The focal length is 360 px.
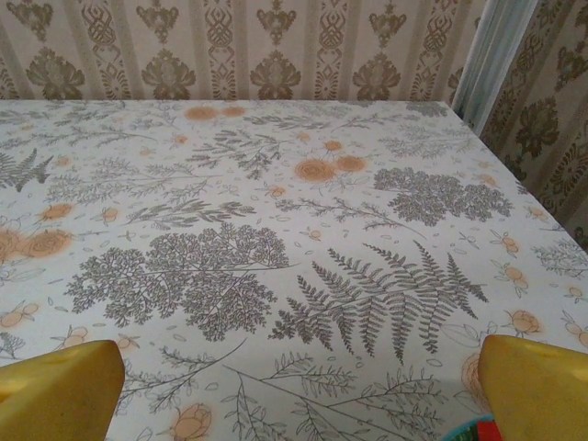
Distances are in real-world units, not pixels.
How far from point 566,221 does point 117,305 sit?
0.441 meters

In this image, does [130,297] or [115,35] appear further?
[115,35]

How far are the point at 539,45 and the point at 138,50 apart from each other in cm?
48.6

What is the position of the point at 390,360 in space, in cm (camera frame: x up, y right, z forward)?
(-8.6, 5.8, 21.8)

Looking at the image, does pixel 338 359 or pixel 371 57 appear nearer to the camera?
pixel 338 359

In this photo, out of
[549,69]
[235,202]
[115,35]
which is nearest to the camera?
[235,202]

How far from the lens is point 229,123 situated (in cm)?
43.6

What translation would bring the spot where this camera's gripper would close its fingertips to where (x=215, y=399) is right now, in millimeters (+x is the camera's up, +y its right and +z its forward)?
(-63, -46, 103)

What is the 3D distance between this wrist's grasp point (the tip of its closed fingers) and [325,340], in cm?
14.0

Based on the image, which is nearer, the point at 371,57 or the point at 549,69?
the point at 549,69

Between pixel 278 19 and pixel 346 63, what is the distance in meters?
0.107

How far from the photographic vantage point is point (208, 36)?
448 millimetres

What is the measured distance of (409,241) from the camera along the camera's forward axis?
298 millimetres

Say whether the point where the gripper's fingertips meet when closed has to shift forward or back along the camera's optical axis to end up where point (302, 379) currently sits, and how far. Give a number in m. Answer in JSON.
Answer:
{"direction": "forward", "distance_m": 0.114}

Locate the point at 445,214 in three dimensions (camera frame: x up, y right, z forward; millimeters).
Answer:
(5, 135, 326)

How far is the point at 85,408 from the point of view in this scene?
0.079 metres

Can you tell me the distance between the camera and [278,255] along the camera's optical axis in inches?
10.96

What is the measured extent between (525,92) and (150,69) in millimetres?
478

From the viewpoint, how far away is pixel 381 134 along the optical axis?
1.419ft

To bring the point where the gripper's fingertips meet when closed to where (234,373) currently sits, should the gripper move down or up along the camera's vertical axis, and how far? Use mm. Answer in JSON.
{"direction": "down", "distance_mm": 54}

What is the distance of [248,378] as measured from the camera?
0.678ft

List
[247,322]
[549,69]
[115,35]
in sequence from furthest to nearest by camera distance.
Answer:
[115,35]
[549,69]
[247,322]

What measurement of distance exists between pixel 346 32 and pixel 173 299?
39.7 cm

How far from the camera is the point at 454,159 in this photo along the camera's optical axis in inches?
15.75

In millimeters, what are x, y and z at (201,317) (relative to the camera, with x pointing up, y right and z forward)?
(-64, -62, 235)

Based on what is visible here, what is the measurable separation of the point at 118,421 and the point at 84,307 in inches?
3.30

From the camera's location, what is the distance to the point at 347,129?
440mm
